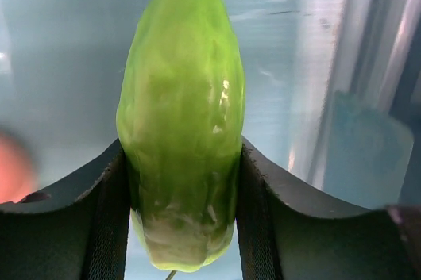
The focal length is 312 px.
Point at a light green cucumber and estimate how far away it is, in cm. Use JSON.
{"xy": [181, 115], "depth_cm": 10.0}
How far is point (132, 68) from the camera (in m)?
0.107
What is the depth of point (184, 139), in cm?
10.3
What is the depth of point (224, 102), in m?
0.103
